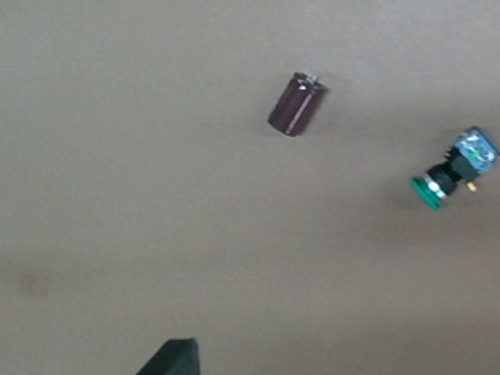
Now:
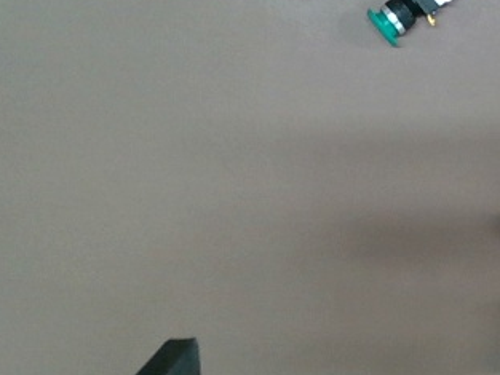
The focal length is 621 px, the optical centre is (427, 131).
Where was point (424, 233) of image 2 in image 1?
out of view
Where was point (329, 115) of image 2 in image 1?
[376, 274]
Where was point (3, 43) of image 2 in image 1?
[71, 216]
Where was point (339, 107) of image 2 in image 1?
[385, 266]
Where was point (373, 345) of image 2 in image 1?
out of view
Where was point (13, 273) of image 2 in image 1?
out of view
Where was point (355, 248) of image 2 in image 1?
out of view
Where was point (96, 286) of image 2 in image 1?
out of view
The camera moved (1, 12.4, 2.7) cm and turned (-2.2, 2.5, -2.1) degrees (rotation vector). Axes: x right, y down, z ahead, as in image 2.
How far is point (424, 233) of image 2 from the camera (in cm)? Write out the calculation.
In image 1: out of view, so can't triangulate
Estimated depth ≈ 58.0 cm
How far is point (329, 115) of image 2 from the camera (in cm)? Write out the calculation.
In image 1: (376, 274)
Lens distortion: small
With the camera's turn undone = (376, 274) rotated by (2.2, -2.5, 2.1) degrees = (344, 247)
Shift in y = 247 - 115 = 132 px
Pixels from centre = 247 - 131 = 116 px
Depth = (focal length * move down - pixels from centre * move ahead) / shift = (621 * 12.4 - 116 * 2.7) / 132 = (7700.4 - 313.2) / 132 = 7387.2 / 132 = 56.0 cm
